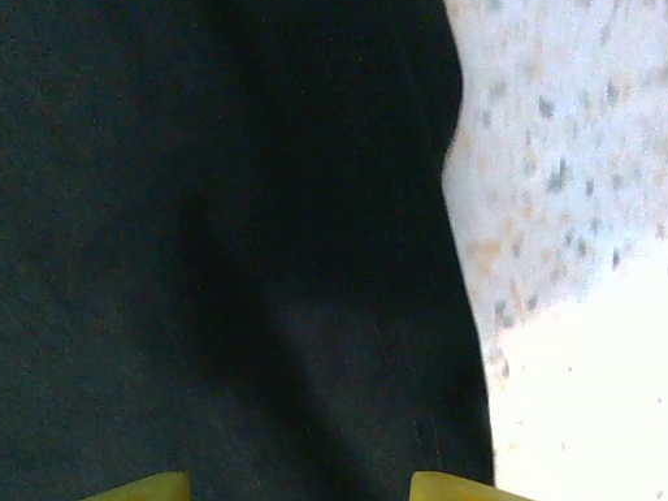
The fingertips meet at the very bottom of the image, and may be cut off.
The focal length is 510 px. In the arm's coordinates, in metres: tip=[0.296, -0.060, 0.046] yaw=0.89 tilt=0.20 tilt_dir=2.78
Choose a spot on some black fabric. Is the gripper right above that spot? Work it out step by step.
Black fabric: pixel (135, 251)
Where the gripper would land: (308, 411)
Gap right in the picture ≈ -0.040 m
Gap up in the picture ≈ 0.040 m
Picture right, in the arm's axes = (cos(yaw), sin(yaw)) = (cos(0.89), sin(0.89)) = (0.629, 0.777)
Picture up, in the arm's axes = (-sin(yaw), cos(yaw)) = (-0.777, 0.629)
Move = gap right × picture right + gap up × picture up = -0.040 × (0.629, 0.777) + 0.040 × (-0.777, 0.629) = (-0.056, -0.006) m
New position = tip + move = (0.296, -0.060) + (-0.056, -0.006) = (0.240, -0.066) m
Distance to move = √((-0.056)² + (-0.006)²) = 0.056 m
Lined up (within 0.02 m)? 0.056 ≥ 0.02, so no
